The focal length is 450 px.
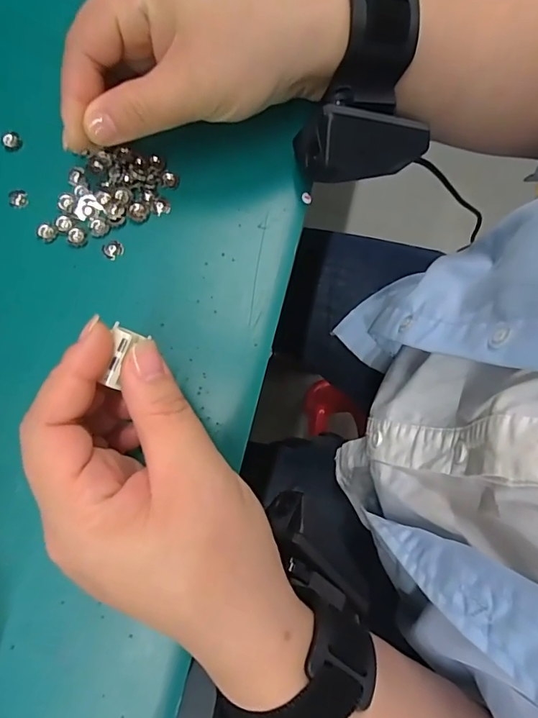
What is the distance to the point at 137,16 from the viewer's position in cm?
18.6

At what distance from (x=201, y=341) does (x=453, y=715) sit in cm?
20.8

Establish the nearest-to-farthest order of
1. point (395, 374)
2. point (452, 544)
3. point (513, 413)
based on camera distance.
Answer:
point (513, 413)
point (452, 544)
point (395, 374)

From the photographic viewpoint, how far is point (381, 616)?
14.50 inches

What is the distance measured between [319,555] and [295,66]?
22.3cm

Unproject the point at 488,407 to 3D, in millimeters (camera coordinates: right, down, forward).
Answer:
(96, 21, 199)

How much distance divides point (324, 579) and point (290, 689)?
5.6cm

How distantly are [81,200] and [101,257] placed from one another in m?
0.033

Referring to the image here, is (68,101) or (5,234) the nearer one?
(68,101)

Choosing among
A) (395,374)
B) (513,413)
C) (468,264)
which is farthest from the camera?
(395,374)

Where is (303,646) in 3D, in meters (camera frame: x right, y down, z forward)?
(0.013, 0.104, 0.165)

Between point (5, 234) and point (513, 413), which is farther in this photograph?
point (5, 234)

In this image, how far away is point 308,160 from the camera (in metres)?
0.226

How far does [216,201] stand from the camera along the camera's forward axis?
246mm

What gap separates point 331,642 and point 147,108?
0.233m

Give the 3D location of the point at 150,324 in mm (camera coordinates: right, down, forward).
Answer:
(-60, -17, 230)

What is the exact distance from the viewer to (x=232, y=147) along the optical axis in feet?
0.804

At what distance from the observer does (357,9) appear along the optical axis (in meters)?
0.200

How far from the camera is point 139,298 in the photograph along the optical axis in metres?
0.232

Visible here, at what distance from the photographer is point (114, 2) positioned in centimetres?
18.3

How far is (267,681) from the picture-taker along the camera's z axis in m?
0.161

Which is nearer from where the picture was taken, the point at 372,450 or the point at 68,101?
the point at 68,101

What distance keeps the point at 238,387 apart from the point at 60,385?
92mm
